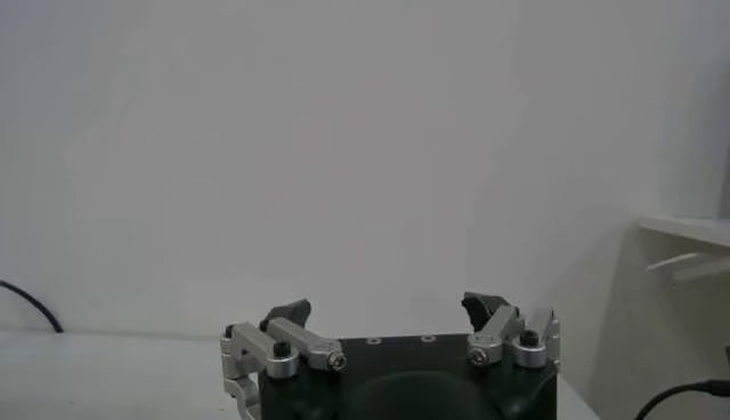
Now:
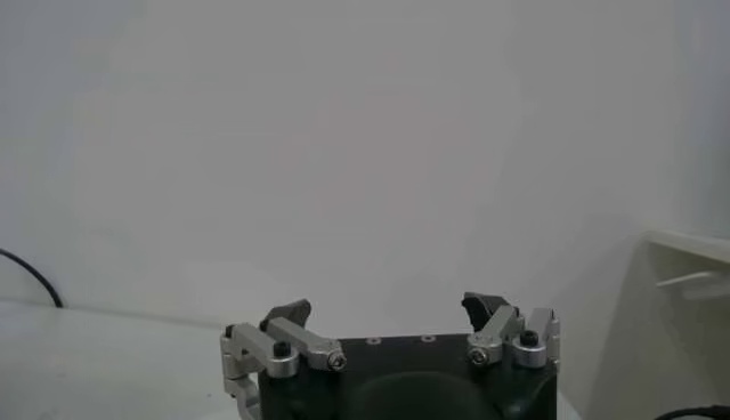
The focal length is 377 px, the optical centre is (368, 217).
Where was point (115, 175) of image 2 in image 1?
[107, 196]
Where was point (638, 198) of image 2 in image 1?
[625, 185]
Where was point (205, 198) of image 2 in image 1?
[200, 213]
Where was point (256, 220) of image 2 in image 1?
[252, 232]
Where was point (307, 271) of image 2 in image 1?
[307, 278]
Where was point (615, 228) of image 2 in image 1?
[605, 217]
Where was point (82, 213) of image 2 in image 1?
[76, 237]
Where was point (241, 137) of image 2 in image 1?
[232, 150]
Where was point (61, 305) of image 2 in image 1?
[60, 330]
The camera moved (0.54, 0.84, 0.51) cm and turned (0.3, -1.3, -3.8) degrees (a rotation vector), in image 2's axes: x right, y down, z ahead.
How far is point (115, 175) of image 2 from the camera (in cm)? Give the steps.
Same point in image 1: (107, 196)
Lens distortion: small
With the camera's turn undone = (107, 196) rotated by (-0.3, 1.3, 3.8) degrees = (121, 182)
Disparity in y = 182 − 175 = 7 px, too small to triangulate
Estimated depth ≈ 52.4 cm
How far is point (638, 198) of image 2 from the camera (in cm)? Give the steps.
Same point in image 1: (625, 185)
Lens distortion: small
With the camera's turn undone = (625, 185) rotated by (-0.3, 1.3, 3.8) degrees = (639, 204)
Disparity in y = 204 − 198 = 6 px, too small to triangulate
Estimated depth ≈ 49.6 cm
